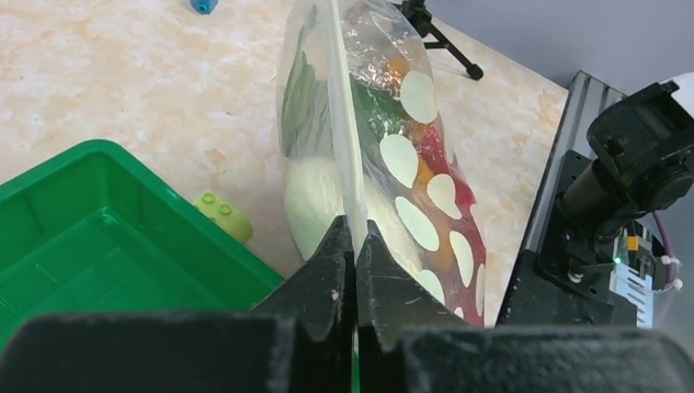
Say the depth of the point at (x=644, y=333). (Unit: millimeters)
About 34 millimeters.
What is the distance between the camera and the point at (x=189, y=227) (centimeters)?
Looks like 30.6 centimeters.
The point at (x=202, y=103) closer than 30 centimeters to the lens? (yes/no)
No
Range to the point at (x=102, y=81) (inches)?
The point at (x=102, y=81) sits about 17.2 inches away.
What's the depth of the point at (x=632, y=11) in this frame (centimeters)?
About 62.1 centimeters from the camera.
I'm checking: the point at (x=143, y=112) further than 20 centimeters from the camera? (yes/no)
Yes
